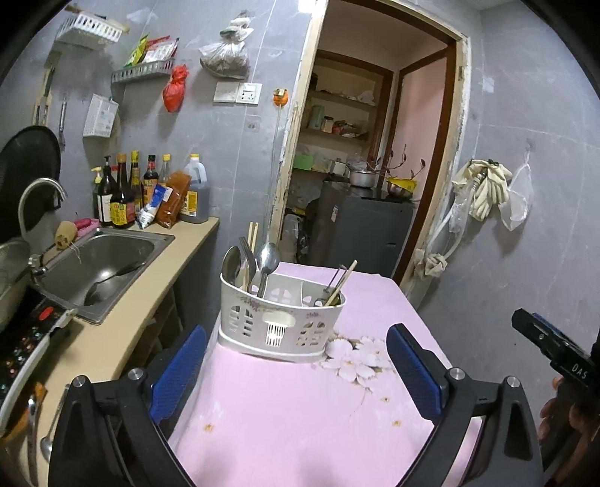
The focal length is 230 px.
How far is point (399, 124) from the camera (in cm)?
154.1
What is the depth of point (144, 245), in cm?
61.6
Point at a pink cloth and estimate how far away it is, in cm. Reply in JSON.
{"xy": [257, 422], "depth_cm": 25.3}
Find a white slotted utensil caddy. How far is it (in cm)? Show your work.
Position in the image: (282, 327)
Edge pixels: (220, 306), (333, 326)
Apparent size = √((333 - 220)² + (326 - 306)²) = 115 px
Real size ≈ 17.3 cm
Depth = focal length × real size / apparent size = 230 × 17.3 / 115 = 34.6 cm
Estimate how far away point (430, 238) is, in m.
0.942
